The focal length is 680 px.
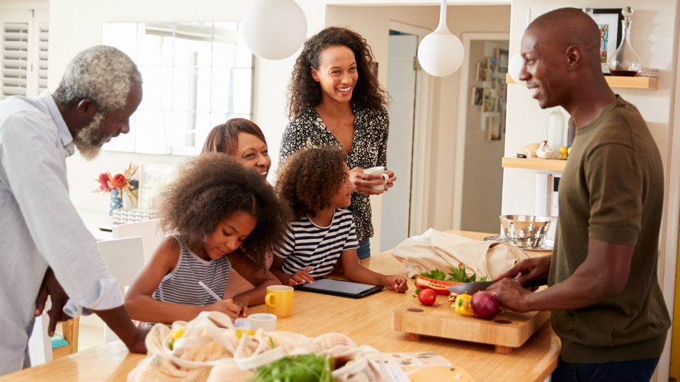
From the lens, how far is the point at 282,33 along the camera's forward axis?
190cm

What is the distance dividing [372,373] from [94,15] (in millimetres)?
5225

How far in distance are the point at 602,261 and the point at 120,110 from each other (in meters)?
1.01

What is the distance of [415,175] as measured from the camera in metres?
6.10

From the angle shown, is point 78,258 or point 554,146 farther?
point 554,146

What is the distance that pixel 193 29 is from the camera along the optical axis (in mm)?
5137

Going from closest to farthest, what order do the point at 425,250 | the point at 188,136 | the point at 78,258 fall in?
the point at 78,258
the point at 425,250
the point at 188,136

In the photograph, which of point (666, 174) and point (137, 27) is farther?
point (137, 27)

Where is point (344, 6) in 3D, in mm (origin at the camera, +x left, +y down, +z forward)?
(-32, -1301, 4785)

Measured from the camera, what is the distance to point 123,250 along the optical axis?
2.34m

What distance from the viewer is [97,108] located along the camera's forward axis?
4.59 feet

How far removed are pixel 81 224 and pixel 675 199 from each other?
2.82 metres

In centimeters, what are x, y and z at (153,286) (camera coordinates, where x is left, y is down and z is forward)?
(47, 24, 170)

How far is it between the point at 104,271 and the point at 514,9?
8.91 ft

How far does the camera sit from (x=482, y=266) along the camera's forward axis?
211 centimetres

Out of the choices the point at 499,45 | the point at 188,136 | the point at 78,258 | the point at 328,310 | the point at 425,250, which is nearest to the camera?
the point at 78,258

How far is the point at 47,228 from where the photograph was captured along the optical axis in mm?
1285

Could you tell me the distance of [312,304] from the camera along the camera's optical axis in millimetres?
1892

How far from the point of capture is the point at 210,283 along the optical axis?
6.16 ft

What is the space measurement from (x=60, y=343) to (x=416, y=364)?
237 cm

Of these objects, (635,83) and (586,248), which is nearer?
(586,248)

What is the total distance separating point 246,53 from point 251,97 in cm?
32

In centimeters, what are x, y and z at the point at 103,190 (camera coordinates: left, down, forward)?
(188, 0, 540)
